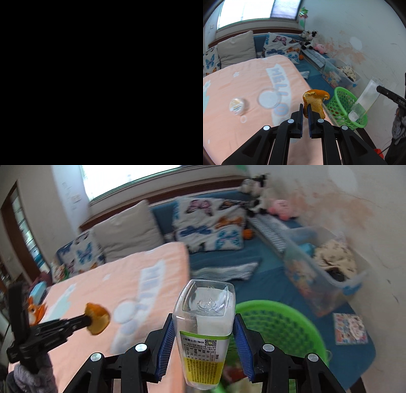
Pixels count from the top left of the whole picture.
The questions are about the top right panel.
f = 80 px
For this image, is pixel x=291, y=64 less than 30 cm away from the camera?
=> no
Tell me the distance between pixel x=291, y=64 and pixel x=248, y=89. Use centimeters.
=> 28.8 cm
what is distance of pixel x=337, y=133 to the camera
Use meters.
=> 0.063 m
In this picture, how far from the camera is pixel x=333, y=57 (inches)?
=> 42.1 in
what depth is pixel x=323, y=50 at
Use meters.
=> 1.097 m
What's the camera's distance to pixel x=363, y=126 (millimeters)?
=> 240 mm
